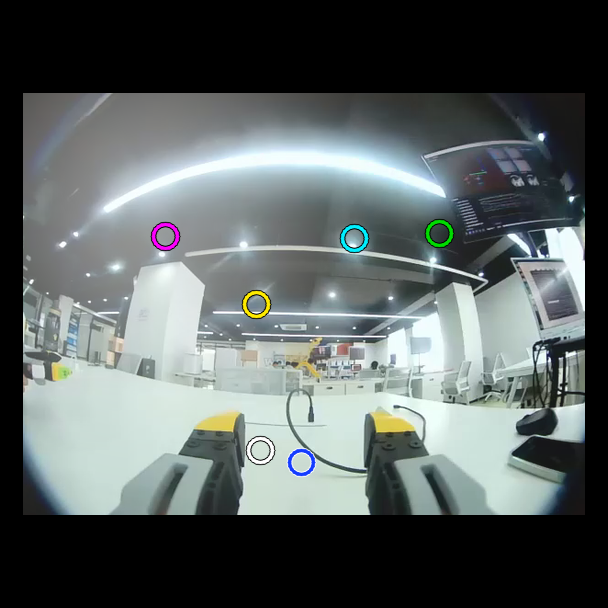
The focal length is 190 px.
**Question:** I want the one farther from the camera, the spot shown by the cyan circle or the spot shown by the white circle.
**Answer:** the spot shown by the cyan circle

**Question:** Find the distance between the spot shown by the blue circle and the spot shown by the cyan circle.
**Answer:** roughly 3.17m

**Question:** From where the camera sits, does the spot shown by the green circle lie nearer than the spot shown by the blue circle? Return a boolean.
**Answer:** false

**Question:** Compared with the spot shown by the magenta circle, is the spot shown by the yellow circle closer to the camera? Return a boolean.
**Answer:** false

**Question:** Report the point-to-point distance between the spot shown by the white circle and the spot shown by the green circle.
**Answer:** roughly 3.53m

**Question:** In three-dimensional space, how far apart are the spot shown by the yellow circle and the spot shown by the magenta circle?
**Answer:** roughly 3.21m

